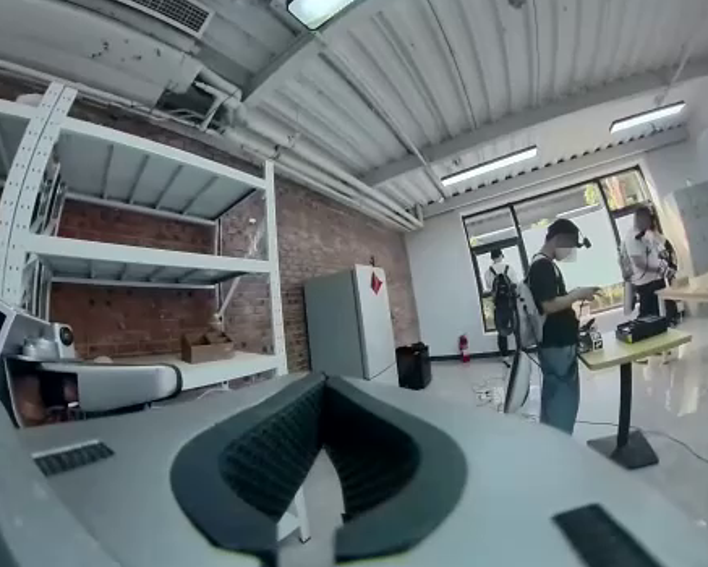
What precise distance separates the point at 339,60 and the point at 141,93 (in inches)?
51.20

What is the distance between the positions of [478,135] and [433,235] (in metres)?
2.312

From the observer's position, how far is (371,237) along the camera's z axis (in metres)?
3.409

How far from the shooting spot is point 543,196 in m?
3.562

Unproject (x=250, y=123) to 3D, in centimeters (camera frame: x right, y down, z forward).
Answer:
(-66.6, -103.8, 129.6)

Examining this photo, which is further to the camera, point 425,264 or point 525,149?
point 425,264

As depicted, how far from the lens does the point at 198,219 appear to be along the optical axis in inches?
50.30

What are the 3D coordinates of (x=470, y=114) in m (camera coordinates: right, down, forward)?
(1.207, -1.638, 1.988)

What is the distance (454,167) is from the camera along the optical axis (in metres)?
3.067

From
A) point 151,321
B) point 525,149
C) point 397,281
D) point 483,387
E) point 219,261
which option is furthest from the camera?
point 397,281

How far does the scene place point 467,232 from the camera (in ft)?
13.930

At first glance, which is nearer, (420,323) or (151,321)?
(151,321)

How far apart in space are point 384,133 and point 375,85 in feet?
2.157

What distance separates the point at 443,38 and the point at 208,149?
74.59 inches

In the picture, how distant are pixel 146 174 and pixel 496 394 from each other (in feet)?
11.004

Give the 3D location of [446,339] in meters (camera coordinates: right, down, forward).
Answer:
(1.623, 0.995, 4.205)

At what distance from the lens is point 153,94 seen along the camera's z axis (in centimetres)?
88.5

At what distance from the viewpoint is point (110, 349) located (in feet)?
2.816

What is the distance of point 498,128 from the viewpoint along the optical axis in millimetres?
2085

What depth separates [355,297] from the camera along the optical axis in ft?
5.751

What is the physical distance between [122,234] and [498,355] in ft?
15.805

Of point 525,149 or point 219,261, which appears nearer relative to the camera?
point 219,261

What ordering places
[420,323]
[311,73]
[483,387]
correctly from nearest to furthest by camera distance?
[311,73], [483,387], [420,323]
